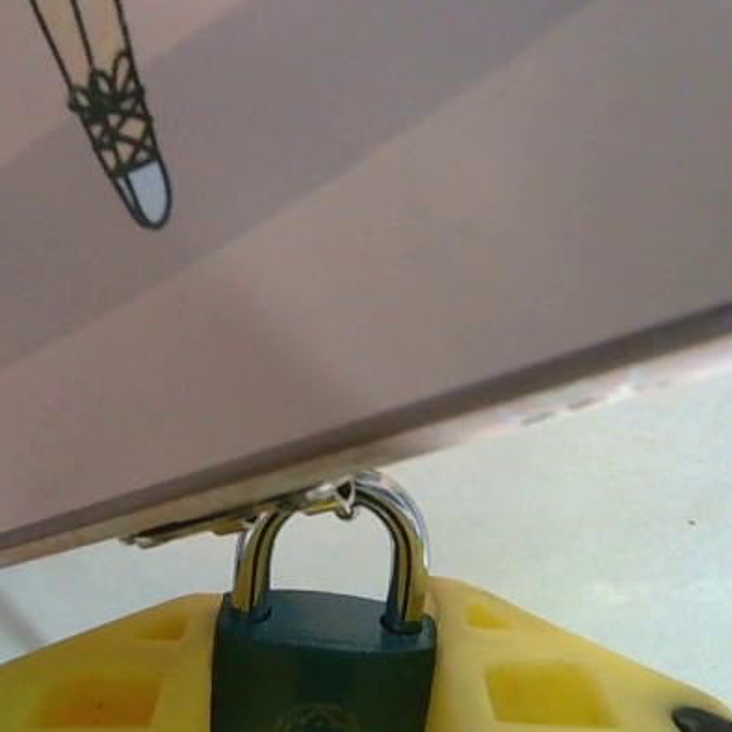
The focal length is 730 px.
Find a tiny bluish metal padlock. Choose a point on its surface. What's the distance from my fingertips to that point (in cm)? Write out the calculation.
Where the fingertips would meet: at (319, 628), depth ≈ 9.4 cm
Tiny bluish metal padlock: at (322, 675), depth ≈ 7.8 cm
Ahead = object depth - fingertip depth = 7.8 - 9.4 = -1.6 cm
Right of the fingertips ≈ 0.0 cm
Down from the fingertips ≈ -0.1 cm
Straight-line distance = √(ahead² + right² + down²) = √((-1.6)² + 0.0² + (-0.1)²) = 1.6 cm
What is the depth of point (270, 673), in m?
0.079
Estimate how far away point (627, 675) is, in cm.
7.0
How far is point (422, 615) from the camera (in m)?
0.082
